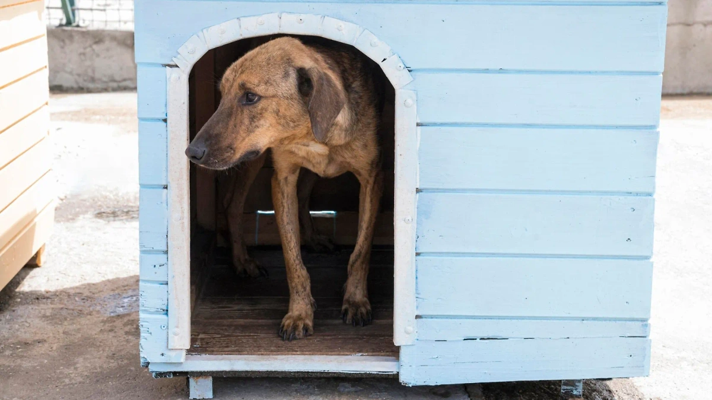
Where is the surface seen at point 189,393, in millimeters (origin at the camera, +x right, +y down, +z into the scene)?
(-680, 792, 3145)

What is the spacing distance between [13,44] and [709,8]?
9.78 meters

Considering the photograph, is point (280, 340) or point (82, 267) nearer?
point (280, 340)

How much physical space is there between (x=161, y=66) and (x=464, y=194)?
1.21 m

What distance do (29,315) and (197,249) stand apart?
954mm

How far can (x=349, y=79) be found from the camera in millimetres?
3404

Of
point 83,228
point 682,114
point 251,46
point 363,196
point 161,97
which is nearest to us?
point 161,97

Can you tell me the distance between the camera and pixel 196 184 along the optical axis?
452 centimetres

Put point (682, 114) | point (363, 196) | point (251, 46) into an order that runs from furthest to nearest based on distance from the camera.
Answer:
1. point (682, 114)
2. point (251, 46)
3. point (363, 196)

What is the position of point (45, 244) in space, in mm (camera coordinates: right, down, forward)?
(-2092, 298, 5191)

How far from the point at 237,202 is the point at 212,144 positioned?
1322 millimetres

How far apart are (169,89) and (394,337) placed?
4.17 feet

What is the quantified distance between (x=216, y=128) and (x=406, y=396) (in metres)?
1.34

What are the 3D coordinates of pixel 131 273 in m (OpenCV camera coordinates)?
(-1.40, 0.46, 4.79)

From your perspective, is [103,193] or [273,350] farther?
[103,193]

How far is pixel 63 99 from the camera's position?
10.5m

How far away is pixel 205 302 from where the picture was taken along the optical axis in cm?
374

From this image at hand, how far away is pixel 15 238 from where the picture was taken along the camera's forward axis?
4164 mm

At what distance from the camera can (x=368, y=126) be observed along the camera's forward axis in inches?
136

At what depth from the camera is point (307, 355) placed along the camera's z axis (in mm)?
3096

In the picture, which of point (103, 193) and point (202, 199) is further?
point (103, 193)

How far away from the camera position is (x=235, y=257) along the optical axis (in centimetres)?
418

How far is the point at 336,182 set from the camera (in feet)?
16.0
